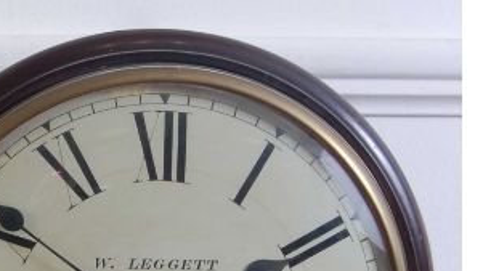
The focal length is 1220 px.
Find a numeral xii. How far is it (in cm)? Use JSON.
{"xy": [167, 145], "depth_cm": 79.1}
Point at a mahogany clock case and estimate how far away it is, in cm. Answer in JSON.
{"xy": [34, 84], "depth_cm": 78.3}
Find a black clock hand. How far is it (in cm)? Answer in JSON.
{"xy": [18, 225], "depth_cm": 79.5}
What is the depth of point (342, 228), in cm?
79.8
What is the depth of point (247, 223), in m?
0.799
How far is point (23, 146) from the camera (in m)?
0.788
